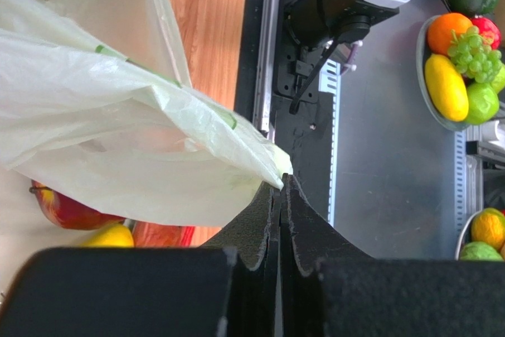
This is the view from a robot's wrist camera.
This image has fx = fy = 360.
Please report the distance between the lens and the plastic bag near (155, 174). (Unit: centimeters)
16.4 centimeters.
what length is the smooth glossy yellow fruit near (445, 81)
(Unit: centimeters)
12.2 centimeters.
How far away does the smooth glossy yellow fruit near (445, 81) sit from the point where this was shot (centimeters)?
60.8 centimeters.
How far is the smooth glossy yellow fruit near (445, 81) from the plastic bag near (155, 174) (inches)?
22.3 inches.
